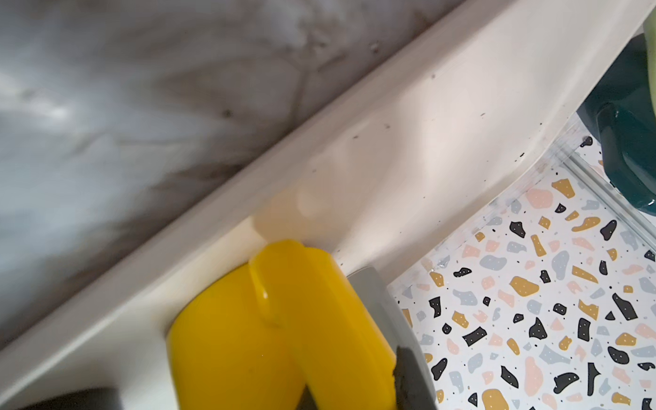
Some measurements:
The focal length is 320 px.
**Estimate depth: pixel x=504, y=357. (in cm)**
I'd estimate 69.1 centimeters.

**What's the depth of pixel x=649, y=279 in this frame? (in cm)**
Somewhere near 62.3 centimeters.

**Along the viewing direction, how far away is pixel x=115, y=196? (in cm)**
I'd say 7.4 centimeters.

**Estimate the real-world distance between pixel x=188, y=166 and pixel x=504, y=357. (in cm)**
I get 82.5 centimeters.

